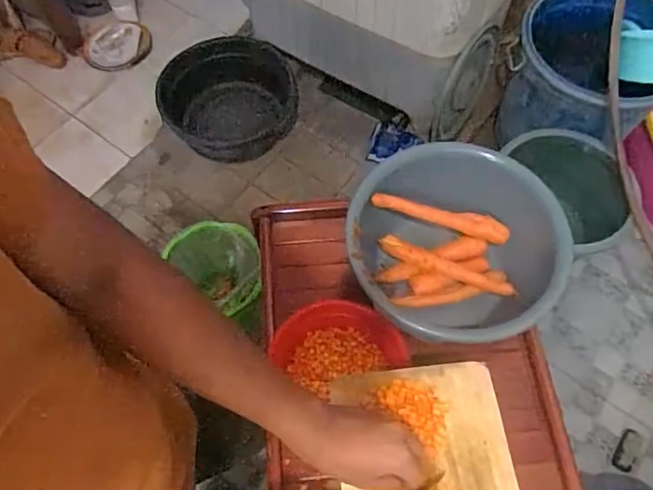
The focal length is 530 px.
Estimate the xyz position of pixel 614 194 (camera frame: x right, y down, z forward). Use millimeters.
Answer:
(733, -128, 1358)

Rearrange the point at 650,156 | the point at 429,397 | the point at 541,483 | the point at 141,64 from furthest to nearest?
the point at 141,64, the point at 650,156, the point at 541,483, the point at 429,397

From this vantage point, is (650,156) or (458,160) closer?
(458,160)

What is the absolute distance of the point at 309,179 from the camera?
1680mm

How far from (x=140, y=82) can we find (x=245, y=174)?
50.1 centimetres

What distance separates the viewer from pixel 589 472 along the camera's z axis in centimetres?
132.7

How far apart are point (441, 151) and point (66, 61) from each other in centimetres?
152.0

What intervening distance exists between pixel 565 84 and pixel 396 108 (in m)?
0.501

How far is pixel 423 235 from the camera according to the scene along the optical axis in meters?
0.929

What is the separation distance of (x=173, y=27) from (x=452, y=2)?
1.226m

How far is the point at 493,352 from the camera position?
81.3 centimetres

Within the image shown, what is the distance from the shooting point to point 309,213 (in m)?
0.914

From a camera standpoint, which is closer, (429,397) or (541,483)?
(429,397)

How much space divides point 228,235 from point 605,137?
38.46 inches

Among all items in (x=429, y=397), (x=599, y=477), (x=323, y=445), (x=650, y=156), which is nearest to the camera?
(x=323, y=445)

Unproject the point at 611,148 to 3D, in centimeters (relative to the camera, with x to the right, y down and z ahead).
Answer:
(71.1, -24.1, 133.1)

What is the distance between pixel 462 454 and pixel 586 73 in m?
1.162

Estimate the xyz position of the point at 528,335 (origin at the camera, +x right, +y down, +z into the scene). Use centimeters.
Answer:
(30.0, 13.5, 78.9)

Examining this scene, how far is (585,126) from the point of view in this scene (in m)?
1.346

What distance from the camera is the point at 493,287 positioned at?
81.2cm

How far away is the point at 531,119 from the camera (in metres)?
1.448

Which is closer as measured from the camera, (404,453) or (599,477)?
(404,453)

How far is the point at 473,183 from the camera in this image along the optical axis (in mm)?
814
